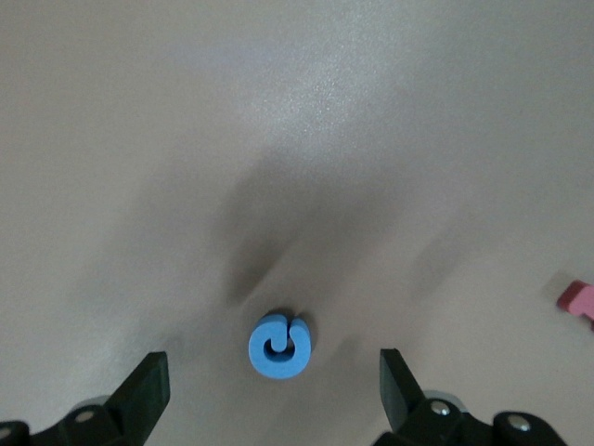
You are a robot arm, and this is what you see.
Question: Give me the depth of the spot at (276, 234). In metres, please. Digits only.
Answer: 0.179

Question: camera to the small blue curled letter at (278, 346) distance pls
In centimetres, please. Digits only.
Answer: 18.1

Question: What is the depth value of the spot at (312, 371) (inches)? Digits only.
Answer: 7.5

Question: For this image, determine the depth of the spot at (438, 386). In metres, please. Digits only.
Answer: 0.193

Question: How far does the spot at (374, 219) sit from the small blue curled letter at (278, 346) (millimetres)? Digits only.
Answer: 80

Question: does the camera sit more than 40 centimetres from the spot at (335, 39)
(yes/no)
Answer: no

